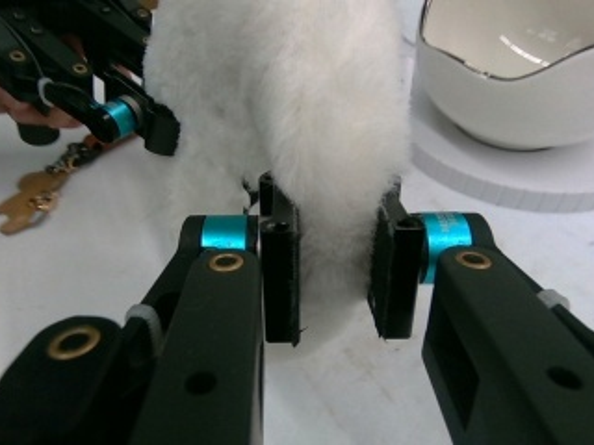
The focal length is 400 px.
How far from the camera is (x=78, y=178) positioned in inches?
11.27

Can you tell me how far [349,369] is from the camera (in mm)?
173

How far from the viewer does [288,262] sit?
8.7cm

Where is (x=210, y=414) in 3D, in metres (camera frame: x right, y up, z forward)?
(-0.010, -0.022, 0.045)

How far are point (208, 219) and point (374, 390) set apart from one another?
11.3 cm

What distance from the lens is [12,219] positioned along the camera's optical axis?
0.849ft

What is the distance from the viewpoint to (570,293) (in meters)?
0.189

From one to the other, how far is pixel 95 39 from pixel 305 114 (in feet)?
0.562

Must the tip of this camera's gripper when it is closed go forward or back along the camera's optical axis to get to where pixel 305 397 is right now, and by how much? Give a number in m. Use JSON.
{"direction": "forward", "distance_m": 0.054}

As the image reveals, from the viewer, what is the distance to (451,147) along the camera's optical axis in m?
0.251

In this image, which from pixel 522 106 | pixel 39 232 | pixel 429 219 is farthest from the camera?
pixel 39 232

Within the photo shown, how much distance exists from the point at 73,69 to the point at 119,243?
0.104m

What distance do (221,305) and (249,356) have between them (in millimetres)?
13

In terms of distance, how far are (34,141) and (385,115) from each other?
26.0 centimetres

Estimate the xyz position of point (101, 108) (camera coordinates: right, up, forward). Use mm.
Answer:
(-88, 51, 179)

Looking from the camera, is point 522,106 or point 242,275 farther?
point 522,106

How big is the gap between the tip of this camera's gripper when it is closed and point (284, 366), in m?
0.086

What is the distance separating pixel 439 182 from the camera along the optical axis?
0.248m

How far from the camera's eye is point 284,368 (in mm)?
176

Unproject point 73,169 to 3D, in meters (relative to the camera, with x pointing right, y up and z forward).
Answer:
(-0.162, 0.038, 0.290)

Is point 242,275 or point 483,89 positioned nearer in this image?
point 242,275

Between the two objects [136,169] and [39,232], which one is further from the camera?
[136,169]

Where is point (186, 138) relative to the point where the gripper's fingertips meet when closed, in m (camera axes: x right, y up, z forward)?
(-0.049, 0.040, 0.036)

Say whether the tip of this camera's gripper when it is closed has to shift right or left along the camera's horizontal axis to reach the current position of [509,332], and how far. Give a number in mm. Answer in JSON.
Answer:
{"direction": "right", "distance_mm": 22}

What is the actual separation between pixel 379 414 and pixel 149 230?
0.543ft

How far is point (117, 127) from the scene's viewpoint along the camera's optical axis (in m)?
0.183

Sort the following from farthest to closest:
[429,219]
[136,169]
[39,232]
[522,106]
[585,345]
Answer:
[136,169] → [39,232] → [522,106] → [429,219] → [585,345]
